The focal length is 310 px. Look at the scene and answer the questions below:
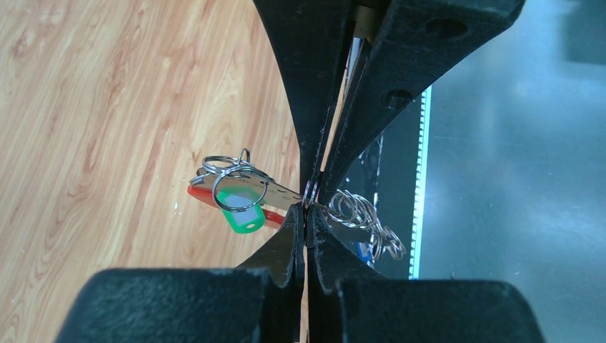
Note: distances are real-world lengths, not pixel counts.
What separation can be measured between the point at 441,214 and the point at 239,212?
339 millimetres

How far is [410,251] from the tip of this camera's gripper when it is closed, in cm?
30.6

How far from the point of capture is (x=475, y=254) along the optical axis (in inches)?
16.03

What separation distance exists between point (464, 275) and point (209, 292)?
44.2cm

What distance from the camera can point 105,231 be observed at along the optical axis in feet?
1.412

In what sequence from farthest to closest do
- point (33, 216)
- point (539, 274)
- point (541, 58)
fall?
point (541, 58)
point (33, 216)
point (539, 274)

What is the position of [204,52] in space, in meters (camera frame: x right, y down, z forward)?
(-0.171, -0.201, 0.505)

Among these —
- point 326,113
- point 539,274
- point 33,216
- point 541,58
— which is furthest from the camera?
point 541,58

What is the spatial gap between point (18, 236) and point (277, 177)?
1.231ft

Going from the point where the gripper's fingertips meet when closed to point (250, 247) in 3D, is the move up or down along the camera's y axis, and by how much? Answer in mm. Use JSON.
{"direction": "down", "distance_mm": 82}

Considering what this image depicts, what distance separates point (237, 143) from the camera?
0.459m

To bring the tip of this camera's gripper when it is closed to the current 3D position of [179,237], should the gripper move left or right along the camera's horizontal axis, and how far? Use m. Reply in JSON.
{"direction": "left", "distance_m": 0.178}

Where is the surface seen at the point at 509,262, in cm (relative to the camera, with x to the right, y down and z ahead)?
(26.4, 11.6, 40.3)

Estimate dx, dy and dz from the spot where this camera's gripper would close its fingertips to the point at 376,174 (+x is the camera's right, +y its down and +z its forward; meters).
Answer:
(0.097, -0.017, 0.290)

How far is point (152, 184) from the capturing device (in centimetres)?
44.6

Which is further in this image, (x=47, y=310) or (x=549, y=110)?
(x=549, y=110)

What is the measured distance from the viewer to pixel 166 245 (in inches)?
16.64

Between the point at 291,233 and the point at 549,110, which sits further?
the point at 549,110

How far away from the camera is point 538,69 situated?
479 millimetres

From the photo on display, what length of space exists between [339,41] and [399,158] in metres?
0.391

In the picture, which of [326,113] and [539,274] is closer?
[326,113]

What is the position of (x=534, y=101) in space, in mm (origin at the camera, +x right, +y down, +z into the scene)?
(343, -111, 464)

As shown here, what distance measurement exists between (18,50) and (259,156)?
1.504ft

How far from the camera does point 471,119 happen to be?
1.505 ft

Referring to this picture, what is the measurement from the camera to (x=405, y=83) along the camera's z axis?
0.082 metres

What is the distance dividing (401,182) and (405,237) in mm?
76

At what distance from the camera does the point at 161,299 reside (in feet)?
0.103
